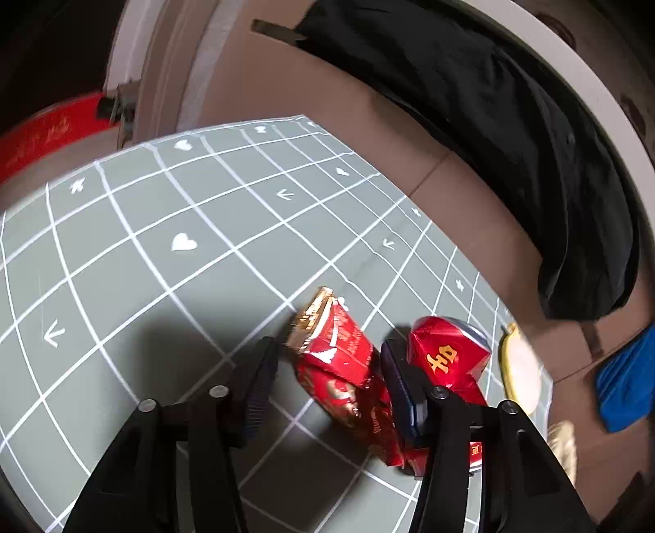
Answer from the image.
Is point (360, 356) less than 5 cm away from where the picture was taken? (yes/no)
No
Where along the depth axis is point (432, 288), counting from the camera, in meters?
~0.225 m
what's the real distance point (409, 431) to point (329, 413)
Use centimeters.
~5.8 cm
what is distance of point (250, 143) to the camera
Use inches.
~8.4 in
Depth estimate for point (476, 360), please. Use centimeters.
~12.7 cm
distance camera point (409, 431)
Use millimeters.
~67 mm
